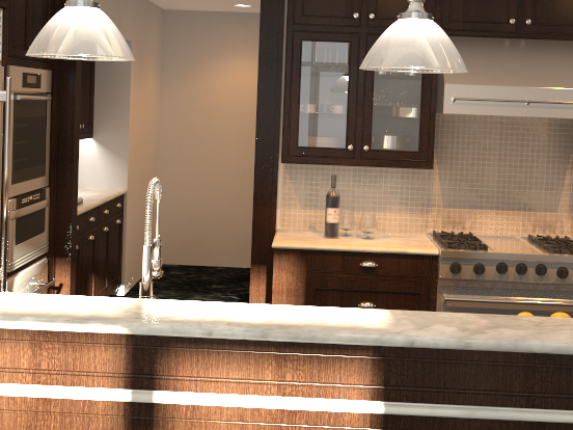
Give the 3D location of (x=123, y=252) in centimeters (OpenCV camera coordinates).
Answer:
(-140, 32, 787)

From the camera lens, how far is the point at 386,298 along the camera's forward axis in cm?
523

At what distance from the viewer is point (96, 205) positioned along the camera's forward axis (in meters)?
6.72

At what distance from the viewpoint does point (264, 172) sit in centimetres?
576

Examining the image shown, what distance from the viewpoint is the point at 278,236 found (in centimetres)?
545

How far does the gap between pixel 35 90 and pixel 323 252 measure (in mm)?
1888

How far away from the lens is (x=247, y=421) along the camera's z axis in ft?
8.28

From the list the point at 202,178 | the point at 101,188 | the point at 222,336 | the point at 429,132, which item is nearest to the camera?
the point at 222,336

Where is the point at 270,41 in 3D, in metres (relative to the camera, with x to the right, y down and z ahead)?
(-0.10, -1.08, 5.65)

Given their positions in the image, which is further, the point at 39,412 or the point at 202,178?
the point at 202,178

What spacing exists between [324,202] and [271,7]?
49.5 inches

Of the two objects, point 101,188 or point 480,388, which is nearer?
point 480,388

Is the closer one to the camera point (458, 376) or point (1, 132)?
point (458, 376)

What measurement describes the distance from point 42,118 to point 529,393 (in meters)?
3.72

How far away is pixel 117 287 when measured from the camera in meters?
7.76

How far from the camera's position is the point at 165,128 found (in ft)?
30.5

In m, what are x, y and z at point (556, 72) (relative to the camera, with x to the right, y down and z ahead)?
(1.53, -0.81, 5.14)

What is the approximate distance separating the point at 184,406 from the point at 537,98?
10.7 feet

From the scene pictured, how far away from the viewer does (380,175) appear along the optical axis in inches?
226

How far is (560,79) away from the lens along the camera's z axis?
201 inches

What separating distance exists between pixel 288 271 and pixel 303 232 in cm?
50

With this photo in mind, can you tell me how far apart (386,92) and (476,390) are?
312cm

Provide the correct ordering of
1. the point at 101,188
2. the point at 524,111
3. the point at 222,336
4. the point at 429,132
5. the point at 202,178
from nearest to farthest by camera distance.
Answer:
the point at 222,336 → the point at 524,111 → the point at 429,132 → the point at 101,188 → the point at 202,178
